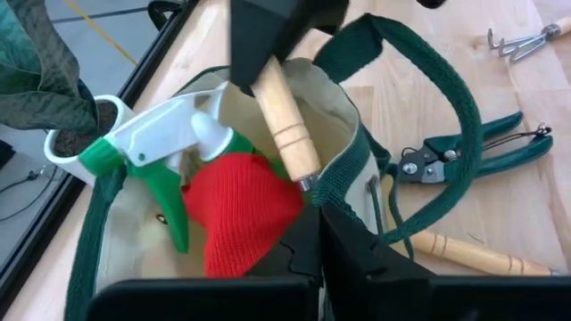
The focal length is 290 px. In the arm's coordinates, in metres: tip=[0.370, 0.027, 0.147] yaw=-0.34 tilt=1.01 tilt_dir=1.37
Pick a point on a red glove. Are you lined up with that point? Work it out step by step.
Red glove: at (245, 209)
Where the gripper would land, going straight down: (340, 299)
Gap right in the picture ~ -0.031 m
Gap up in the picture ~ 0.008 m
Picture right, in the arm's axes = (cos(yaw), sin(yaw)) = (cos(-0.34), sin(-0.34)) = (0.943, -0.333)
Picture up, in the arm's axes = (-sin(yaw), cos(yaw)) = (0.333, 0.943)
Move = gap right * picture right + gap up * picture up = -0.031 * (0.943, -0.333) + 0.008 * (0.333, 0.943) = (-0.027, 0.018) m
New position = tip + move = (0.370, 0.027) + (-0.027, 0.018) = (0.343, 0.045) m
Length of the move = sqrt((-0.027)**2 + 0.018**2) = 0.032 m
Lined up (within 0.02 m)? 0.032 >= 0.02, so no
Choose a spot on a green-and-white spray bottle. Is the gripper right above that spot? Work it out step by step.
Green-and-white spray bottle: at (169, 152)
Where the gripper would land, going straight down: (340, 299)
Gap right in the picture ~ -0.074 m
Gap up in the picture ~ 0.043 m
Picture right, in the arm's axes = (cos(yaw), sin(yaw)) = (cos(-0.34), sin(-0.34)) = (0.943, -0.333)
Picture up, in the arm's axes = (-sin(yaw), cos(yaw)) = (0.333, 0.943)
Move = gap right * picture right + gap up * picture up = -0.074 * (0.943, -0.333) + 0.043 * (0.333, 0.943) = (-0.055, 0.065) m
New position = tip + move = (0.370, 0.027) + (-0.055, 0.065) = (0.315, 0.092) m
Length of the move = sqrt((-0.055)**2 + 0.065**2) = 0.085 m
Lined up (within 0.02 m)? 0.085 >= 0.02, so no
